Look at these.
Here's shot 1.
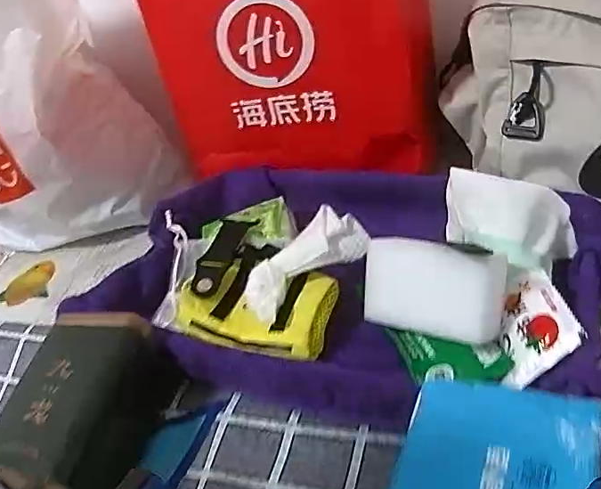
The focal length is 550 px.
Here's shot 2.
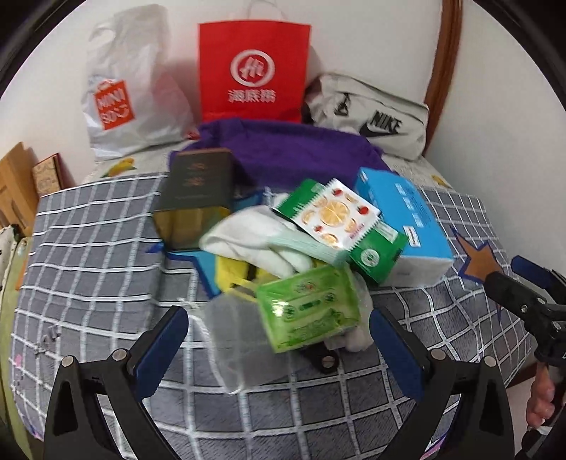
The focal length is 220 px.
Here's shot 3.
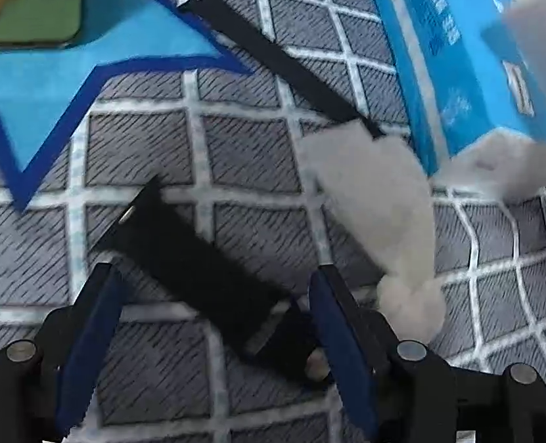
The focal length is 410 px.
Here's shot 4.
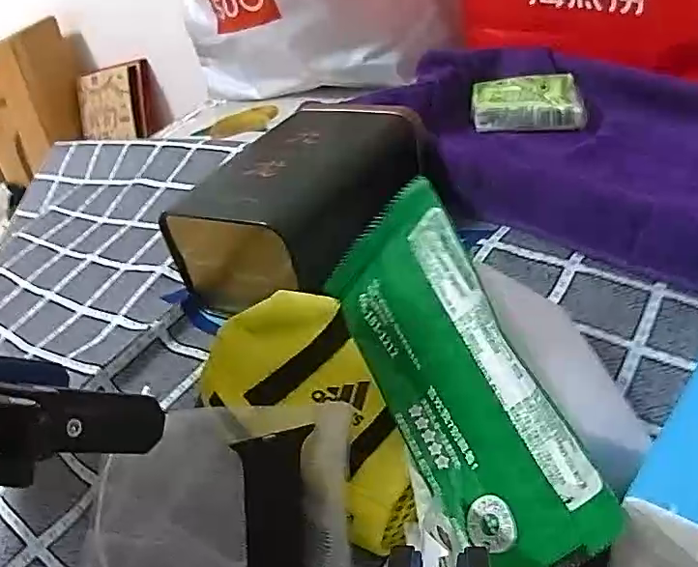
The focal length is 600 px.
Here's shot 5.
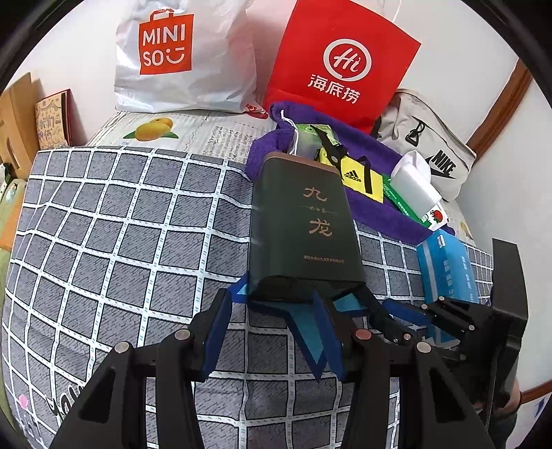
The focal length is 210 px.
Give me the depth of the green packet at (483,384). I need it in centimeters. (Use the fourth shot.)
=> About 15.8 centimetres.
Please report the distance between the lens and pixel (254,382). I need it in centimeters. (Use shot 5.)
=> Around 13.5 centimetres.
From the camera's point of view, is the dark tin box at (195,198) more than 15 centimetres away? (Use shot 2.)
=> Yep.
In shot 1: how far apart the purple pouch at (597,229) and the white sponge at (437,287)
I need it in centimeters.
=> roughly 14.3 centimetres
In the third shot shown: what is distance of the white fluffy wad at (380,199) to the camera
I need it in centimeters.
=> 14.6 centimetres or so.
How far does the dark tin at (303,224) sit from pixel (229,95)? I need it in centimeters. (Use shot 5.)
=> 26.5 centimetres or so.
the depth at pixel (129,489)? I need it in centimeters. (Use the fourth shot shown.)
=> About 21.5 centimetres.
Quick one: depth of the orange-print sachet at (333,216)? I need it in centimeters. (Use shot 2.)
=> The depth is 19.8 centimetres.
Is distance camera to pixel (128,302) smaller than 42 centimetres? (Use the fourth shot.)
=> Yep.
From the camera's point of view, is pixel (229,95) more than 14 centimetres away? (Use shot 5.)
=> Yep.
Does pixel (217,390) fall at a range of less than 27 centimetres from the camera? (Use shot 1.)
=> Nope.
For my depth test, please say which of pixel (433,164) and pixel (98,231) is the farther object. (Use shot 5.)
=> Looks like pixel (433,164).
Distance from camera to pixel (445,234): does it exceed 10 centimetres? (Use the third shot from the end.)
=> Yep.
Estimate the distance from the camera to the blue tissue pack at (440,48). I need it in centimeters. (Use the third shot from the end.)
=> 16.8 centimetres, roughly.
